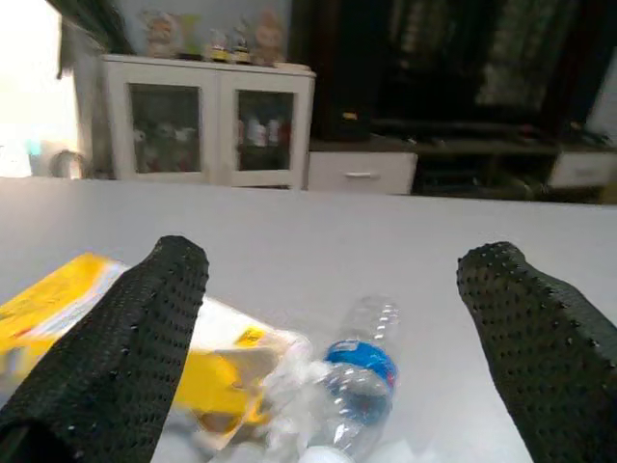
line length the blue label at pixel (362, 355) to the packet at pixel (227, 371) (inches) = 3.7
depth of the blue label at pixel (362, 355) (inches) = 10.5
depth at pixel (65, 66) (inches) = 51.9
